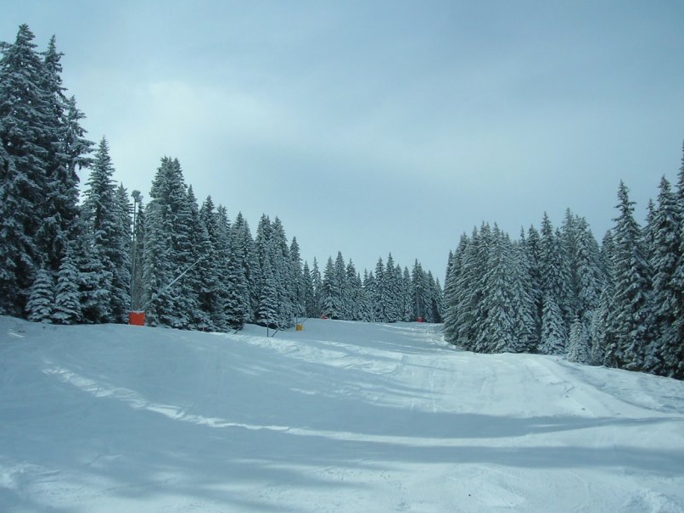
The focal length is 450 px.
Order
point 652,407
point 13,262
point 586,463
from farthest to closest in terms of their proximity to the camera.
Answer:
1. point 13,262
2. point 652,407
3. point 586,463

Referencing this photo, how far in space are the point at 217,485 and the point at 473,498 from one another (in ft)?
15.4

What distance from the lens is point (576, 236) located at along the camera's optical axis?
166ft

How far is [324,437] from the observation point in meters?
12.1

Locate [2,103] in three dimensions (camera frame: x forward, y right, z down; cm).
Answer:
(2494, -1771, -796)

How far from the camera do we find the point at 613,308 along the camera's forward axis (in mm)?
31139

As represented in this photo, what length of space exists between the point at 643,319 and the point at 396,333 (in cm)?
3705

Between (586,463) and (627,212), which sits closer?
(586,463)

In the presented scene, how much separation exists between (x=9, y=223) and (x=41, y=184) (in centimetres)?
343

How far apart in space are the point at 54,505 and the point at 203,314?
109 feet

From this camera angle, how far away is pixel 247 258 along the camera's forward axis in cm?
5748

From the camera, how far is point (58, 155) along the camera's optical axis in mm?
26006

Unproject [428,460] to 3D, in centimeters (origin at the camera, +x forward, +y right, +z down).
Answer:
(999, 200, 472)

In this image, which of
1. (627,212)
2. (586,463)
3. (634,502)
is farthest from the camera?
(627,212)

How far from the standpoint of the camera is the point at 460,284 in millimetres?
55544

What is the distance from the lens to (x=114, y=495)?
25.1 ft

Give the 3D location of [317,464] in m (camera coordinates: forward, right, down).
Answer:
(9.71, -0.52, 4.62)

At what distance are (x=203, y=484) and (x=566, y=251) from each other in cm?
5163

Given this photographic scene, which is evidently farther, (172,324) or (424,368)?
(172,324)

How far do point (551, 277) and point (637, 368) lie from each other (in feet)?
62.1

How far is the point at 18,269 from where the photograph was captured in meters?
23.7

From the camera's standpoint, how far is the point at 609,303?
31.9m

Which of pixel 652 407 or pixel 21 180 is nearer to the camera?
pixel 652 407
